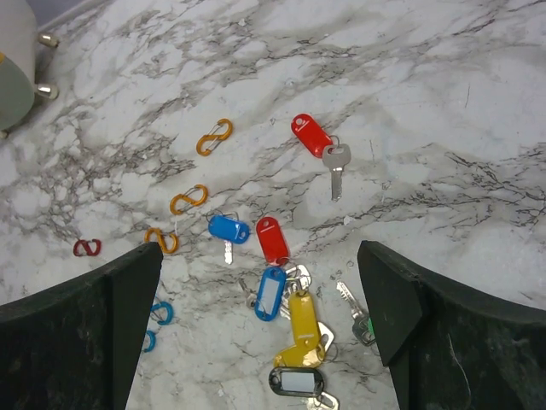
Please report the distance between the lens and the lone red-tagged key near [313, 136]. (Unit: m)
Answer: 0.311 metres
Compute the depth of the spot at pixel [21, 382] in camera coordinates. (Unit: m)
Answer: 0.067 metres
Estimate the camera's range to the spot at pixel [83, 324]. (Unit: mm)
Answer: 87 millimetres
